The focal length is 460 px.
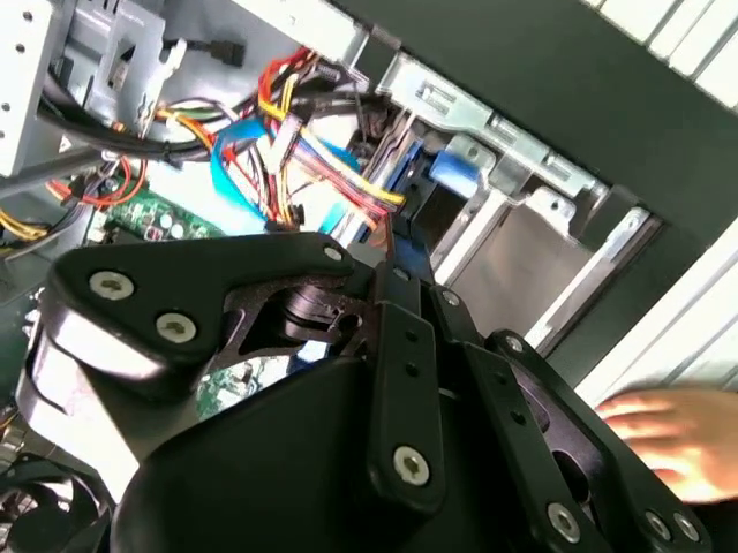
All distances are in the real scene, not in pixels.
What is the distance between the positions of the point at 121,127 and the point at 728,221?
11.28 inches

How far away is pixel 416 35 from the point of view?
0.13m

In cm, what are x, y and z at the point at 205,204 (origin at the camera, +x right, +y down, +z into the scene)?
(-11.5, -5.0, 32.2)

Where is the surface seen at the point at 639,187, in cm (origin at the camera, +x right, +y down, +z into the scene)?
(8.7, -2.8, 14.5)

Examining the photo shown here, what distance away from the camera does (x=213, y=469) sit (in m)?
0.06

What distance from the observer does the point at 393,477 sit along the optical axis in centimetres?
6.1

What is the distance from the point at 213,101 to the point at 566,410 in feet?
0.86

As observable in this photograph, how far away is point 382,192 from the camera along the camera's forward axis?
16.4 cm

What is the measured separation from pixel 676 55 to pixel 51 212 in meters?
0.44

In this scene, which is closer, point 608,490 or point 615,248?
point 608,490

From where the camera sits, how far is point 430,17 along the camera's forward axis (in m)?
0.13

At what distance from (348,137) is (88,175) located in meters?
0.17

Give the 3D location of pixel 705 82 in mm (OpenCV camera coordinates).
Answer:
(221, -126, 296)

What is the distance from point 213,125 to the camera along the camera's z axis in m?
0.30

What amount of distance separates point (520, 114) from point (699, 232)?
0.240ft

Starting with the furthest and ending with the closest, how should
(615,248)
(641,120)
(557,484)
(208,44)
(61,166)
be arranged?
(208,44), (61,166), (615,248), (641,120), (557,484)

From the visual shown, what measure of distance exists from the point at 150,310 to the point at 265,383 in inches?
12.49

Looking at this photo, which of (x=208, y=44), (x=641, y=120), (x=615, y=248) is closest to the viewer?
(x=641, y=120)

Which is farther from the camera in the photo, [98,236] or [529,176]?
[98,236]

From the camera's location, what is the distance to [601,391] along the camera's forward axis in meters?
0.39

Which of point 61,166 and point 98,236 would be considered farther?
point 98,236

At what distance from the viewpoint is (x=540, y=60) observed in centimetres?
13.1

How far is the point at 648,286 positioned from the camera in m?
0.16
